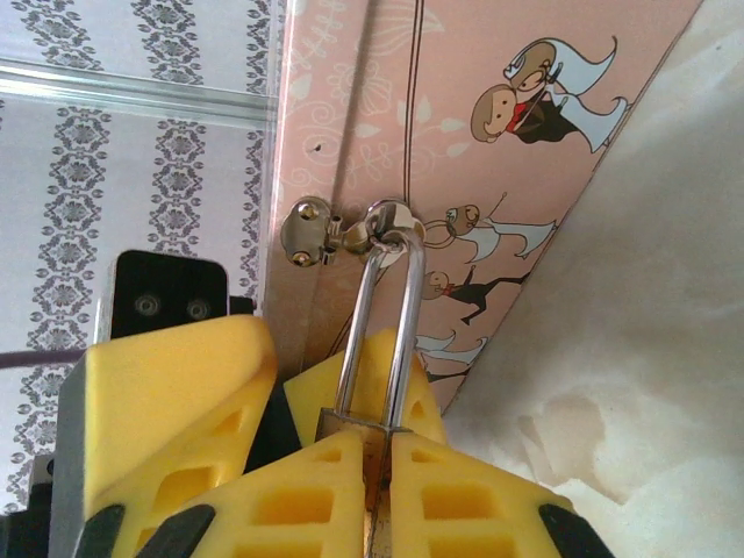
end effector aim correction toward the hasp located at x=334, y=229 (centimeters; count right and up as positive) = (-1, 3)
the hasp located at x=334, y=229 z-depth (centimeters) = 12
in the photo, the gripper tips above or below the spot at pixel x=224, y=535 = above
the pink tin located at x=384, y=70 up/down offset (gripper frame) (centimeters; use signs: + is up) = 7
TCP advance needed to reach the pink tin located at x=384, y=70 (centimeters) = 4
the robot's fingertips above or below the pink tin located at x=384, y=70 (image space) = below
